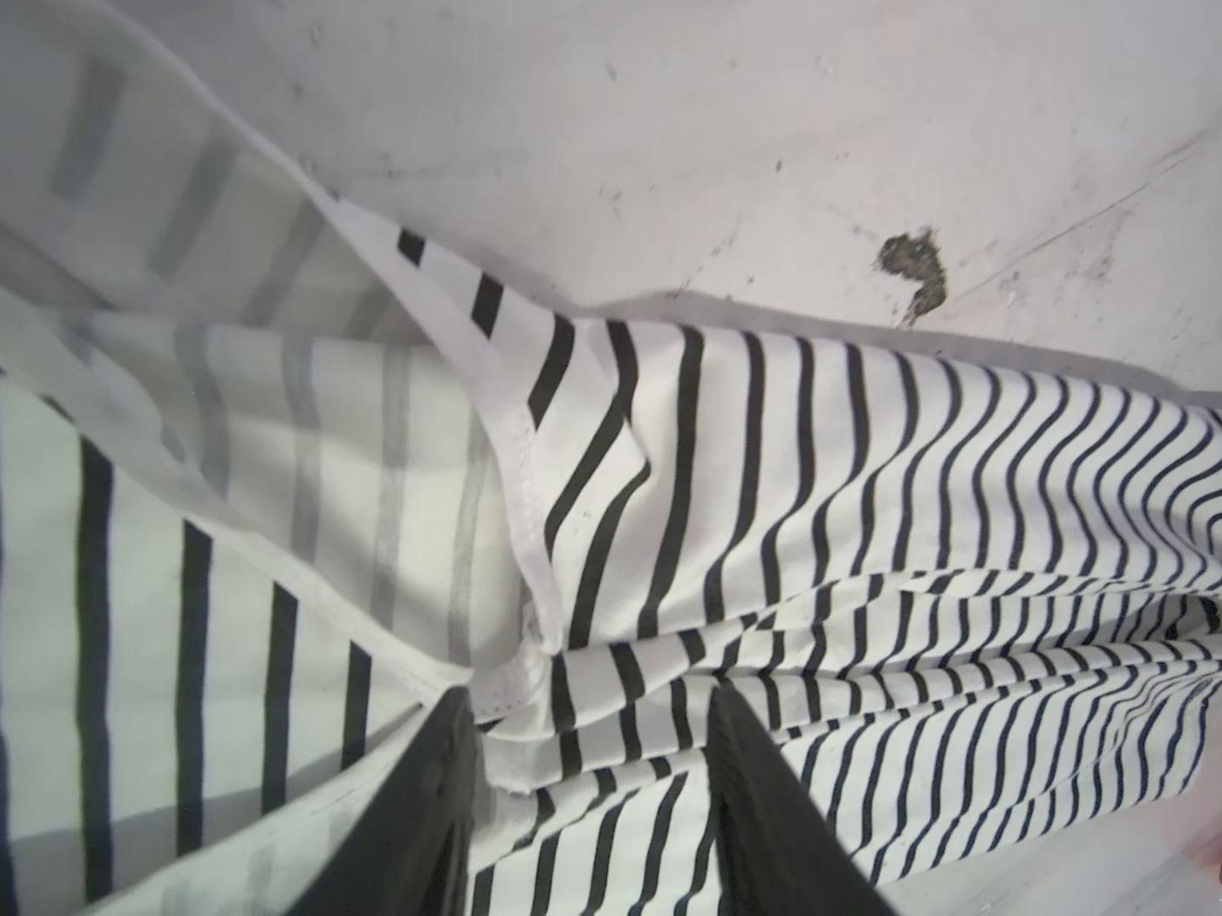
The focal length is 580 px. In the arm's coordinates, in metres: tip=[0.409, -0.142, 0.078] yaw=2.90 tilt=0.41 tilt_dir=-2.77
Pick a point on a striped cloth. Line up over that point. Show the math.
Striped cloth: pixel (593, 518)
Spot straight below the gripper: (518, 553)
Gap right in the picture ≈ 0.021 m
Gap up in the picture ≈ 0.005 m
Picture right, in the arm's axes = (cos(yaw), sin(yaw)) = (cos(2.90), sin(2.90)) = (-0.971, 0.239)
Picture up, in the arm's axes = (-sin(yaw), cos(yaw)) = (-0.239, -0.971)
Move = gap right * picture right + gap up * picture up = 0.021 * (-0.971, 0.239) + 0.005 * (-0.239, -0.971) = (-0.022, 0.000) m
Goal = tip + move = (0.409, -0.142) + (-0.022, 0.000) = (0.387, -0.142) m
Distance to move = sqrt((-0.022)^2 + 0.000^2) = 0.022 m
Lined up to begin with (within 0.02 m)? 0.022 >= 0.02, so no
